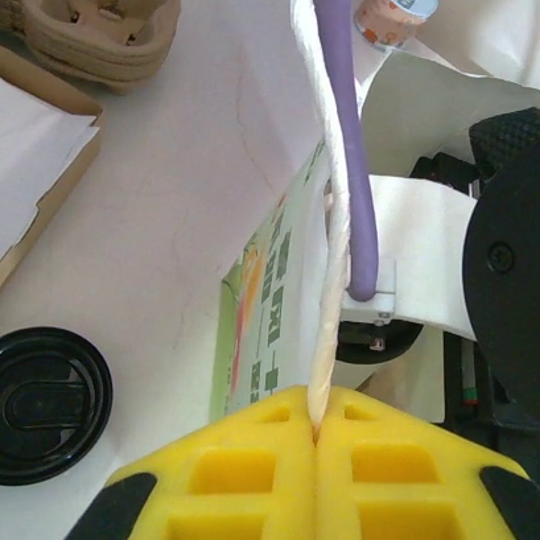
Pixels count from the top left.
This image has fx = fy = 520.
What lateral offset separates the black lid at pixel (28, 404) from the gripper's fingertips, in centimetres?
17.6 centimetres to the left
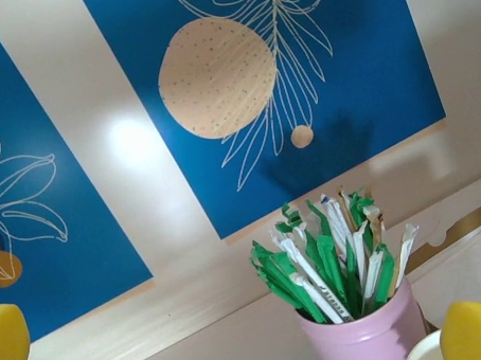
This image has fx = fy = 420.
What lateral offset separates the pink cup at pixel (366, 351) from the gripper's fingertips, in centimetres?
11.7 centimetres to the right
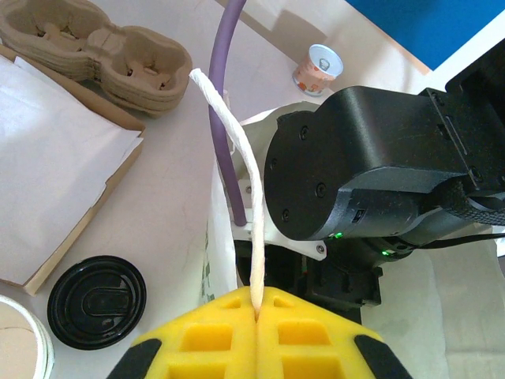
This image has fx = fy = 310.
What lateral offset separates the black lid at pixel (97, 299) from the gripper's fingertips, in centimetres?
16.4 centimetres to the left
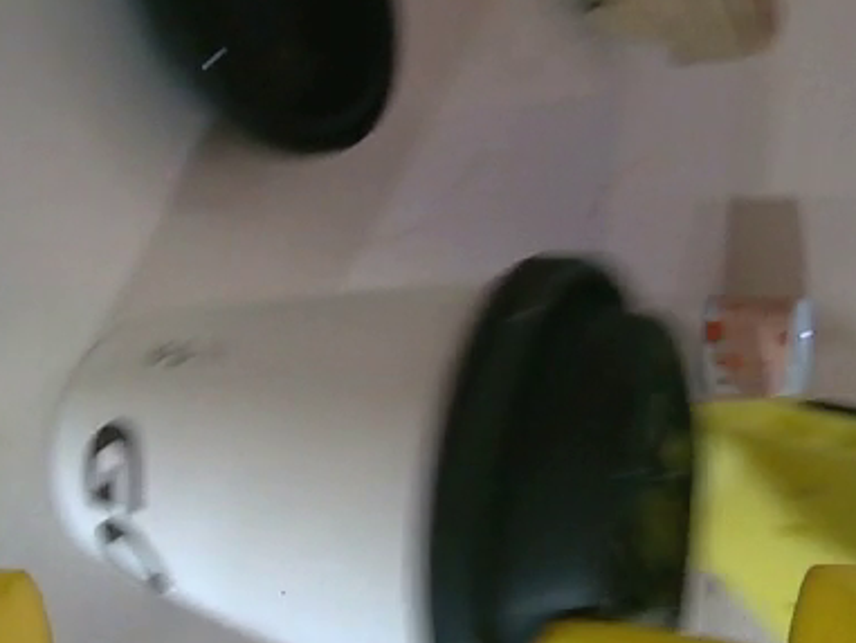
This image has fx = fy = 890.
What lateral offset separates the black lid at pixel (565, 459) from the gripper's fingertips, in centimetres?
2.1 centimetres to the right
